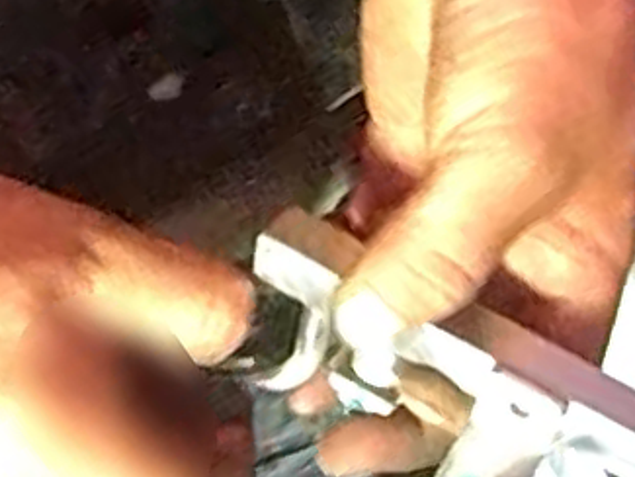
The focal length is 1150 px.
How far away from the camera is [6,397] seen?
26.4 cm

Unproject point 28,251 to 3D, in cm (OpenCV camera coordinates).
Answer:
(-6.5, 0.3, 27.9)

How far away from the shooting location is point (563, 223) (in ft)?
0.888

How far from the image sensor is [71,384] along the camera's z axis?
0.271 meters

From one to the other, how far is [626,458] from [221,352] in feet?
0.334

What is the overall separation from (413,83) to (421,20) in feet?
0.058

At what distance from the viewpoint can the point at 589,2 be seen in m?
0.249

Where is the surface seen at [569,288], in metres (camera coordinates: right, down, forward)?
(0.063, 0.013, 0.283)

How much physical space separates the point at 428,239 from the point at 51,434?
0.304 ft

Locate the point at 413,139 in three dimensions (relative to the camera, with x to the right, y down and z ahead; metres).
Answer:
(0.025, -0.026, 0.302)

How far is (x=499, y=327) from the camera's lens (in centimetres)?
27.4

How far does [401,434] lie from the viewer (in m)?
0.293

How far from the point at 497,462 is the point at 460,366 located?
0.078 ft

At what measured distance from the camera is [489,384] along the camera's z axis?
26.7 centimetres

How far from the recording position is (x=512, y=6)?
9.70 inches

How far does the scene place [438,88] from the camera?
252 millimetres
